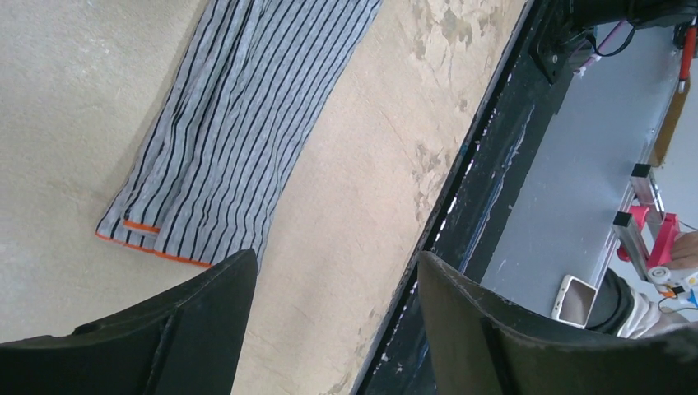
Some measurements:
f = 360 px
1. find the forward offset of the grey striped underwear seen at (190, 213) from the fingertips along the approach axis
Roughly 5.4 centimetres.
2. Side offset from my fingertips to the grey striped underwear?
About 9.0 centimetres to the left, I think.
